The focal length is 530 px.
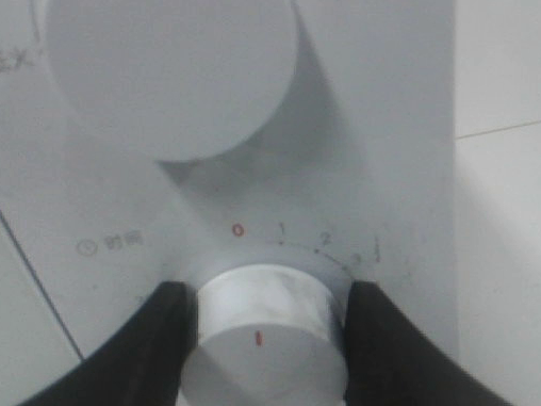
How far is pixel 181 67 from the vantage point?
78mm

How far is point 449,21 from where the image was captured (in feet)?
0.30

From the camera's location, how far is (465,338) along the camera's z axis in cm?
23.9

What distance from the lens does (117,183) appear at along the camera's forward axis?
0.10 m

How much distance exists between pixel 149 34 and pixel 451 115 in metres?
0.06

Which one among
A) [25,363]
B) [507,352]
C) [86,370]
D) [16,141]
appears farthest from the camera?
[507,352]

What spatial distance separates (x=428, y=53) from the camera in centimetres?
9.5

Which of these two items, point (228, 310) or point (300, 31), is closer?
point (300, 31)

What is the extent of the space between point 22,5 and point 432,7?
69 mm

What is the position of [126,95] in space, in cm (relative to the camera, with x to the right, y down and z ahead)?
(-2.2, -1.6, 8.0)

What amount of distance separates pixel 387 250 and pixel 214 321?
0.04 metres

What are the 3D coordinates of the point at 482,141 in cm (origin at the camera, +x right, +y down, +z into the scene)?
(14.8, -4.3, 37.4)

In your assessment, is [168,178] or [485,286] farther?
[485,286]

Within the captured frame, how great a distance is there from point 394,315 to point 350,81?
0.05 metres

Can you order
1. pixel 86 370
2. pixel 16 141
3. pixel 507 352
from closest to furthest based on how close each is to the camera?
1. pixel 86 370
2. pixel 16 141
3. pixel 507 352

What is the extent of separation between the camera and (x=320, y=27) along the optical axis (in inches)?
3.57

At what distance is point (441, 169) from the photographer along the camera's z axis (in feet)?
0.35

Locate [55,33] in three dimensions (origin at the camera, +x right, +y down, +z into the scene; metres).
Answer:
(-0.030, -0.024, 0.074)

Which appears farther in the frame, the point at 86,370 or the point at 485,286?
the point at 485,286

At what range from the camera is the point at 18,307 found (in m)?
0.12

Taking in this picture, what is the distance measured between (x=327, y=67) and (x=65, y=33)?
0.04 metres

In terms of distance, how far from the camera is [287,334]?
0.11 m

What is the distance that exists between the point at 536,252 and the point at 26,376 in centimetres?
24.0
